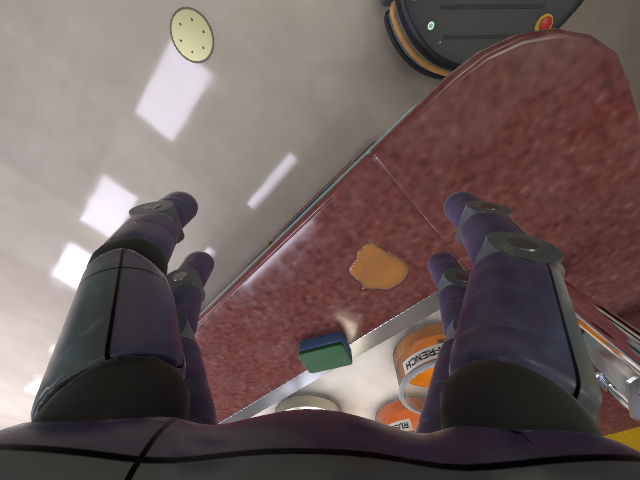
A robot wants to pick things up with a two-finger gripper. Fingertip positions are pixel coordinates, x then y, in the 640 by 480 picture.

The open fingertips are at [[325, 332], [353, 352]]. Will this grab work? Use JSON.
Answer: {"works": true}

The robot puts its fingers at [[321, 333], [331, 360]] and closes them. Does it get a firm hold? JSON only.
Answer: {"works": true}

